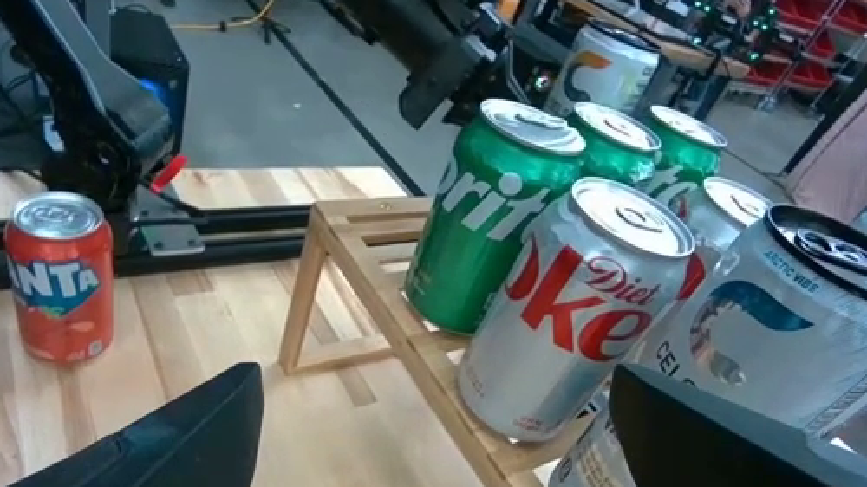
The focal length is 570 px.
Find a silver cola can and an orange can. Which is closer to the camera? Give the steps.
Silver cola can: at (576, 311), depth ≈ 22.5 cm
Orange can: at (61, 278), depth ≈ 37.4 cm
Depths: 22.5 < 37.4
Closer to the camera: silver cola can
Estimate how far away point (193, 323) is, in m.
0.500
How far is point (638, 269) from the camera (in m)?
0.213
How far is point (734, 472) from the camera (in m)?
0.074
